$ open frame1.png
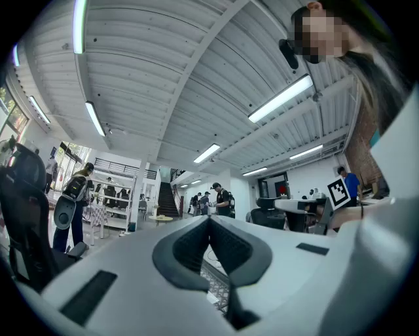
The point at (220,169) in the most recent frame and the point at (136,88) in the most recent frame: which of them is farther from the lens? point at (220,169) in the most recent frame
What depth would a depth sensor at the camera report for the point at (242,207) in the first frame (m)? 4.33
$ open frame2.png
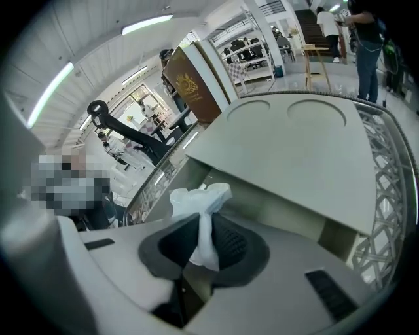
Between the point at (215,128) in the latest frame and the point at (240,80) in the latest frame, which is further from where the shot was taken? point at (240,80) in the latest frame
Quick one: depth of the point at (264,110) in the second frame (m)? 0.13
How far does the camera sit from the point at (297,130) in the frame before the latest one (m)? 2.14
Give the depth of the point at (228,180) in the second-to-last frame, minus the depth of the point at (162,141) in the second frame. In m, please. 3.33
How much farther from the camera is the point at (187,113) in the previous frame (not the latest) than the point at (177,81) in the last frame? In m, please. 1.72
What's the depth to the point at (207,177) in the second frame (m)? 0.20
